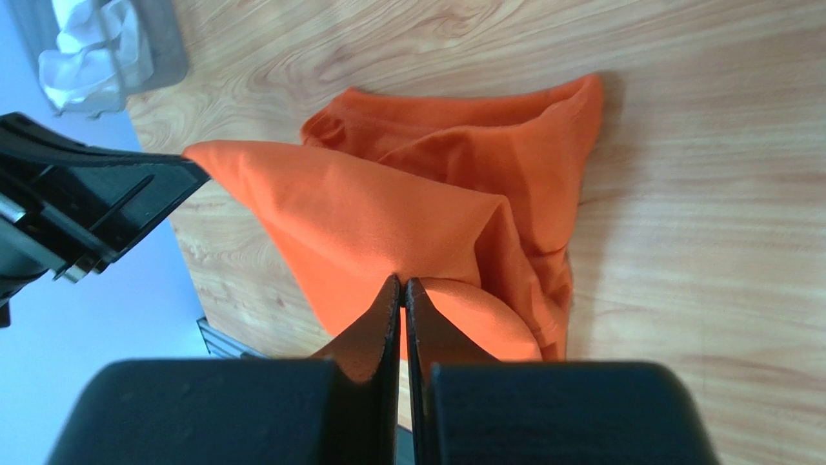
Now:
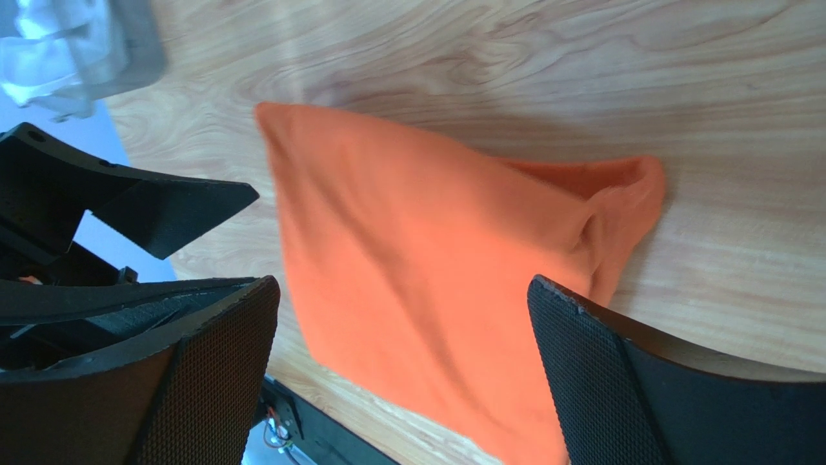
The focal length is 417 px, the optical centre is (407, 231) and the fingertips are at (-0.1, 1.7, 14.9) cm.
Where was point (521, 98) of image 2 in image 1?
[494, 43]
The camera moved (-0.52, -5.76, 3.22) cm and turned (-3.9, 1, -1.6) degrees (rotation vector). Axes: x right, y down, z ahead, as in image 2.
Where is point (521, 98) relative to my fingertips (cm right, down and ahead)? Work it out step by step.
Match in image 1: (494, 43)
Lens distortion: small
Without the rotation = (494, 43) rotated by (3.9, -1, 1.6) degrees = (495, 11)
Parallax in y = 11 - 98 = -87 px
Pixels from centre = 11 - 231 = -220 px
Depth = (focal length * move down - pixels from centre * move ahead) / parallax = (417 * (-5.76) - (-220) * 3.22) / (-87) = (-2401.92 - (-708.4)) / (-87) = -1693.52 / (-87) = 19.5 cm
Right of the camera = (x - centre x) * depth / focal length = (521 - 407) * 19.5 / 417 = 5.3 cm
Down from the camera = (y - centre y) * depth / focal length = (98 - 231) * 19.5 / 417 = -6.2 cm
From the fingertips = (right, down, depth) - fingertips = (5.3, -6.2, 19.5) - (-0.1, 1.7, 14.9) = (5.4, -7.9, 4.6) cm
Between the fingers? no
